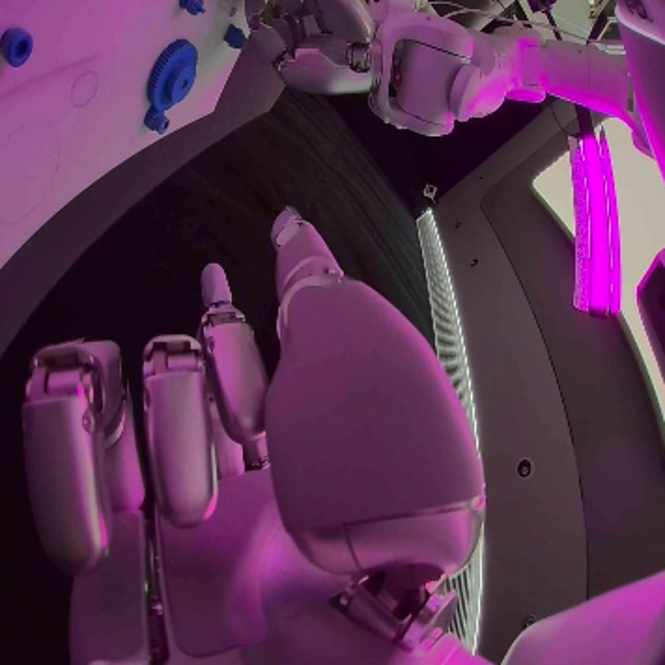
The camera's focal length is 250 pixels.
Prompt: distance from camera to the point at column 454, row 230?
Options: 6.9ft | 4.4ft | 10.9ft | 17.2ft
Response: 6.9ft

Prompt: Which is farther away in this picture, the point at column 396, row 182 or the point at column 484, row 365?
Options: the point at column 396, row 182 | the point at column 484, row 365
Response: the point at column 396, row 182

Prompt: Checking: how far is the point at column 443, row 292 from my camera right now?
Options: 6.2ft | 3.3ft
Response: 6.2ft

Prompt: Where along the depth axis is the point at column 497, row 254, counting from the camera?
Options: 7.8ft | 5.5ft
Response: 5.5ft

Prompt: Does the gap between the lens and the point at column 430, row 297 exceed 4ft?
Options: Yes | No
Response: Yes

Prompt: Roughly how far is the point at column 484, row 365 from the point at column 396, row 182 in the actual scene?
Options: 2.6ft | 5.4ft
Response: 5.4ft

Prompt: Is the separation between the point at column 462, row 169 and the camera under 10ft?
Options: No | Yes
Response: Yes

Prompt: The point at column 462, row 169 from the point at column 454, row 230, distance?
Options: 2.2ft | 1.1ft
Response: 2.2ft

